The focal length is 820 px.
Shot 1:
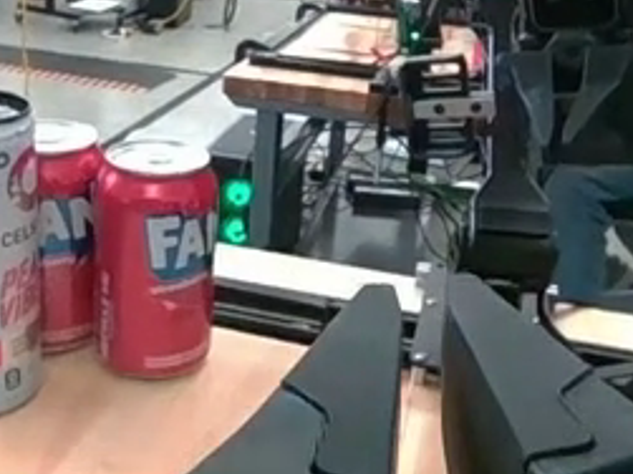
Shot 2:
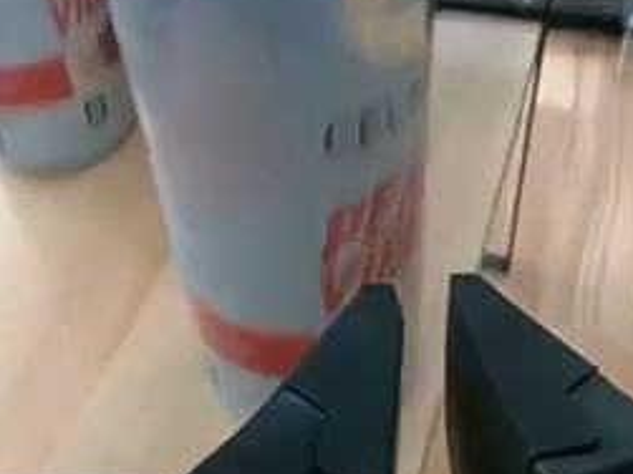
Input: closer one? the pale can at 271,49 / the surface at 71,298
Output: pale can at 271,49
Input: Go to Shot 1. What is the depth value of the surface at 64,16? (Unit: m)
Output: 5.37
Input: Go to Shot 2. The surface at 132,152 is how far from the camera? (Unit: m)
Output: 0.28
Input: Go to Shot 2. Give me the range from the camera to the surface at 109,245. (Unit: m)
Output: 0.26
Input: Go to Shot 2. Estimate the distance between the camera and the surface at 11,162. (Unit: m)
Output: 0.28
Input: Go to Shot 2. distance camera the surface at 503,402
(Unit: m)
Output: 0.07
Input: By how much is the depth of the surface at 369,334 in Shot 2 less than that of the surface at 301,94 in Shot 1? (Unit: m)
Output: 1.68
